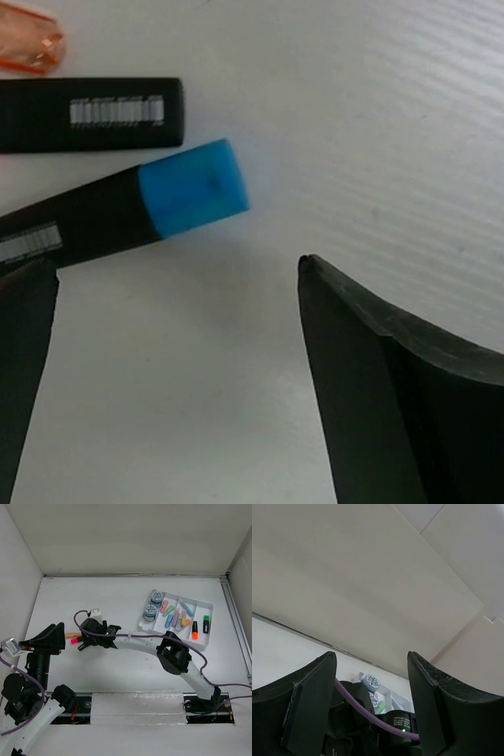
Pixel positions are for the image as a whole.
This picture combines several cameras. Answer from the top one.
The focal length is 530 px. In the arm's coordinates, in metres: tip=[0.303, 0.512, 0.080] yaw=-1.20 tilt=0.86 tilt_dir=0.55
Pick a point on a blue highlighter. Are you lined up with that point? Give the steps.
Blue highlighter: pixel (114, 207)
Where the gripper would land, going straight down: (207, 249)
Error right in the picture ≈ -0.029 m
Error up in the picture ≈ 0.017 m
Picture right, in the arm's axes = (cos(yaw), sin(yaw)) = (cos(-1.20), sin(-1.20)) = (0.362, -0.932)
Picture up, in the arm's axes = (-sin(yaw), cos(yaw)) = (0.932, 0.362)
Move = error right × picture right + error up × picture up = -0.029 × (0.362, -0.932) + 0.017 × (0.932, 0.362) = (0.005, 0.033) m
Target = tip + move = (0.303, 0.512) + (0.005, 0.033) = (0.308, 0.545) m
Distance to move = √(0.005² + 0.033²) = 0.033 m
Lined up (within 0.02 m)? 0.033 ≥ 0.02, so no
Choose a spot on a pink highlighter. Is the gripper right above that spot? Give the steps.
Pink highlighter: pixel (44, 116)
Where the gripper would land, going straight down: (207, 249)
Error right in the picture ≈ -0.055 m
Error up in the picture ≈ 0.049 m
Picture right, in the arm's axes = (cos(yaw), sin(yaw)) = (cos(-1.20), sin(-1.20)) = (0.362, -0.932)
Picture up, in the arm's axes = (-sin(yaw), cos(yaw)) = (0.932, 0.362)
Move = error right × picture right + error up × picture up = -0.055 × (0.362, -0.932) + 0.049 × (0.932, 0.362) = (0.026, 0.069) m
Target = tip + move = (0.303, 0.512) + (0.026, 0.069) = (0.329, 0.581) m
Distance to move = √(0.026² + 0.069²) = 0.074 m
Lined up (within 0.02 m)? 0.074 ≥ 0.02, so no
